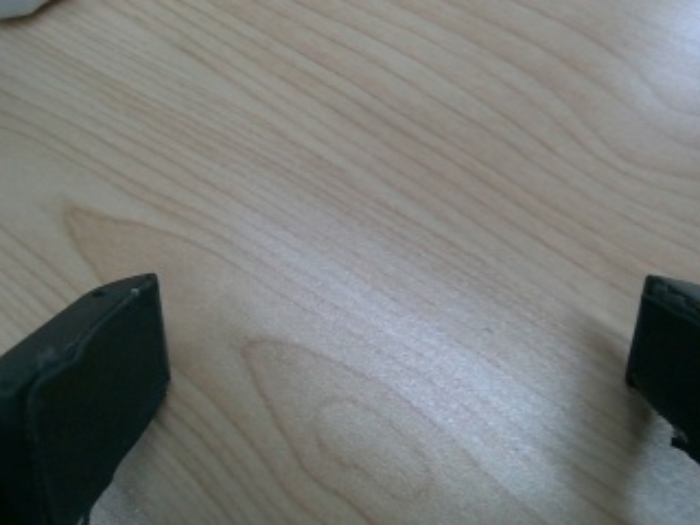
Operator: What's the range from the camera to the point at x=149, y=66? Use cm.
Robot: 13.6 cm.
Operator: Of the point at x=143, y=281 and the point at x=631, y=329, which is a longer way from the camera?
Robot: The point at x=631, y=329.
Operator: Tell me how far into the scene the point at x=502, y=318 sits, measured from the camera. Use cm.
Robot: 10.3 cm.
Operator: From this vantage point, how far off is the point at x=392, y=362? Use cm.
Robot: 9.8 cm.
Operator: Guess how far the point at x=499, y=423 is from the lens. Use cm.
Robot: 9.3 cm.
